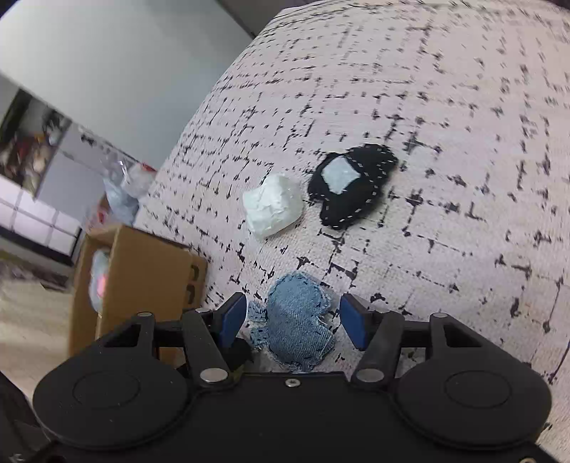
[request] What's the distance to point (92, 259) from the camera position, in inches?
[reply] 10.2 inches
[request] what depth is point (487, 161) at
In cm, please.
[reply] 12.5 centimeters
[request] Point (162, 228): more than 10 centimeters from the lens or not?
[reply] Yes
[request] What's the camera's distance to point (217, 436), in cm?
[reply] 3.8 centimeters
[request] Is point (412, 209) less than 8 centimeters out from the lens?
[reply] No
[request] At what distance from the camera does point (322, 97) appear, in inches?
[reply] 9.0 inches
